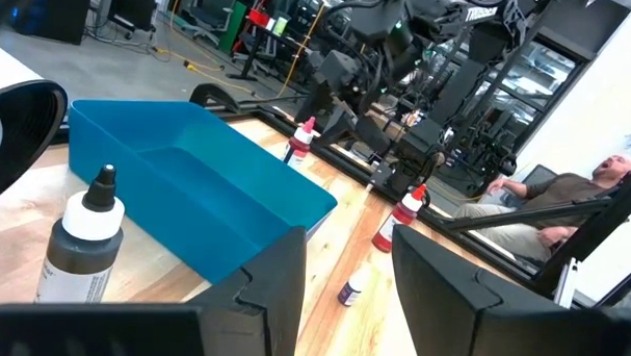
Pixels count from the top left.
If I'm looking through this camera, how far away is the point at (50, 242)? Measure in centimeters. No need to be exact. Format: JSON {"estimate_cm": 18}
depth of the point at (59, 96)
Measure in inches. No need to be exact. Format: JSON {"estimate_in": 8}
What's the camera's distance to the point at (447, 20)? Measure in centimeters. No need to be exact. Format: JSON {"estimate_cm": 45}
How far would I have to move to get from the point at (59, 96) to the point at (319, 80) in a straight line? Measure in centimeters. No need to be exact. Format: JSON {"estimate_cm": 34}
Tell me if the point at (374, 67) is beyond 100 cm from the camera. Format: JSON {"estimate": false}
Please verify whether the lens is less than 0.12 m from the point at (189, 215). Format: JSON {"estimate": false}
